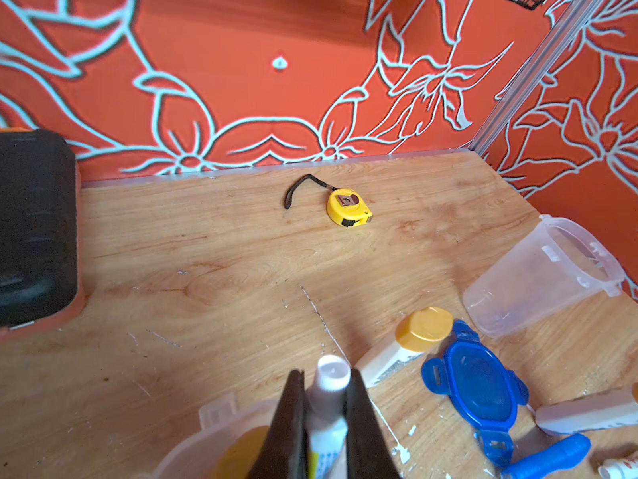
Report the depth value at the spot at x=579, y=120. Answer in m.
0.522 metres.
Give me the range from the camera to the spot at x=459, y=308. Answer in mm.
353 millimetres.
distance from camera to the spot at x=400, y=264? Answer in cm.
37.1 centimetres.
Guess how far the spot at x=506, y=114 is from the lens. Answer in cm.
61.9 centimetres.
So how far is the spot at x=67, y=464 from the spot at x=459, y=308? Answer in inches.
15.6 inches.
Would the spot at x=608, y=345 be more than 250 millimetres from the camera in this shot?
Yes.
